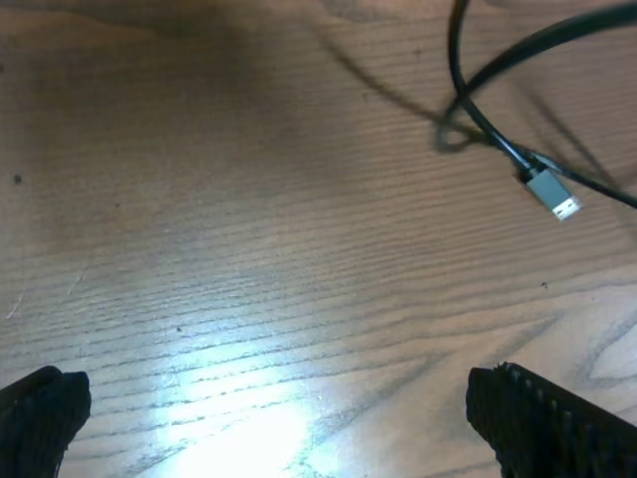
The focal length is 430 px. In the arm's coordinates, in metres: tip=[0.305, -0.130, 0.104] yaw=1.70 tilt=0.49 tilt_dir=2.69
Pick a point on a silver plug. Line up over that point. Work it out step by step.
Silver plug: pixel (556, 199)
Spot straight below the gripper: (210, 297)
Offset right in the image ≈ 0.201 m
Offset up in the image ≈ 0.050 m
Image right, in the arm's axes = (cos(yaw), sin(yaw)) = (cos(1.70), sin(1.70)) = (-0.129, 0.992)
Image up, in the arm's axes = (-sin(yaw), cos(yaw)) = (-0.992, -0.129)
Move = offset right · image right + offset up · image up = 0.201 · (-0.129, 0.992) + 0.050 · (-0.992, -0.129) = (-0.076, 0.193) m
Target = tip + move = (0.305, -0.130) + (-0.076, 0.193) = (0.229, 0.063) m
Distance to move = √((-0.076)² + 0.193²) = 0.207 m
Lined up already (within 0.02 m)? 0.207 ≥ 0.02, so no
